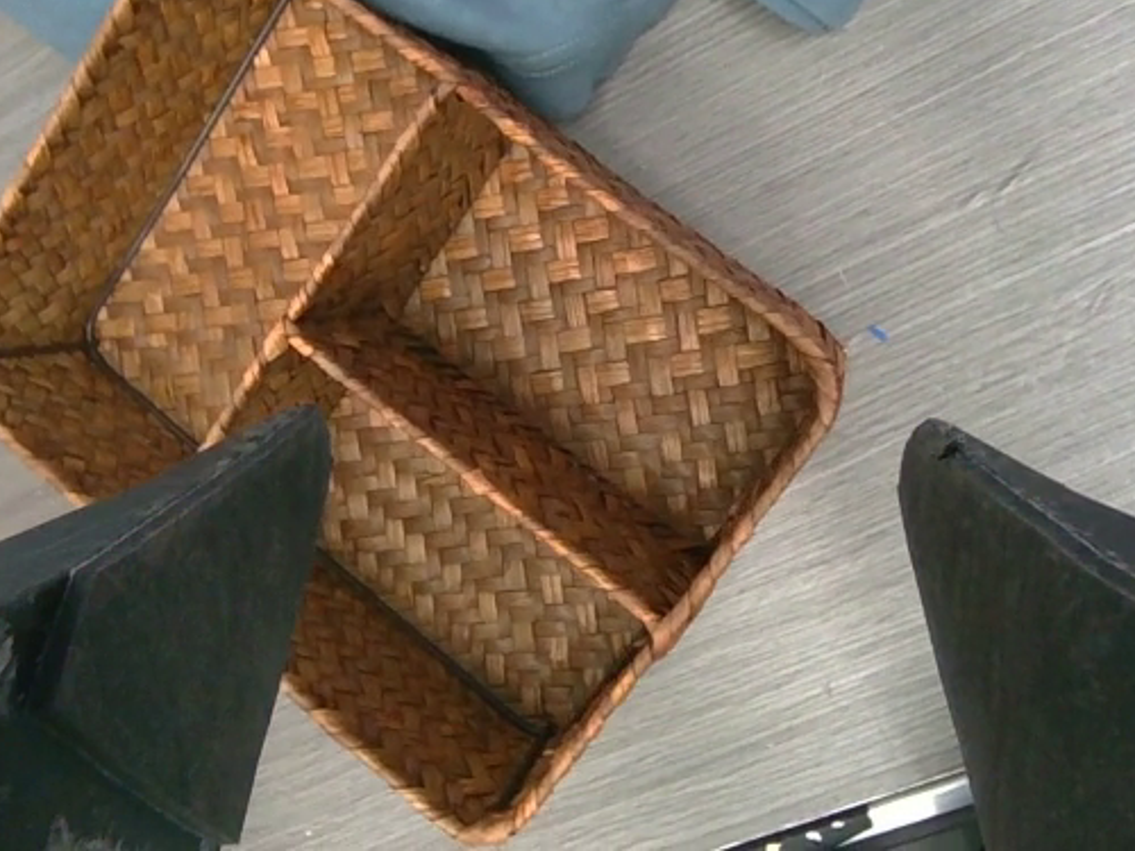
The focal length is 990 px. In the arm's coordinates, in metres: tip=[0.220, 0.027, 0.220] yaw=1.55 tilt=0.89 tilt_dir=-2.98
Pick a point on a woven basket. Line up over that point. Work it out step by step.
Woven basket: pixel (303, 228)
Spot straight below the gripper: (746, 364)
Error right in the picture ≈ -0.175 m
Error up in the picture ≈ 0.052 m
Picture right, in the arm's axes = (cos(yaw), sin(yaw)) = (cos(1.55), sin(1.55)) = (0.021, 1.000)
Picture up, in the arm's axes = (-sin(yaw), cos(yaw)) = (-1.000, 0.021)
Move = error right × picture right + error up × picture up = -0.175 × (0.021, 1.000) + 0.052 × (-1.000, 0.021) = (-0.056, -0.174) m
Goal = tip + move = (0.220, 0.027) + (-0.056, -0.174) = (0.164, -0.147) m
Length of the move = √((-0.056)² + (-0.174)²) = 0.183 m
Lined up before moving (within 0.02 m)? 0.183 ≥ 0.02, so no
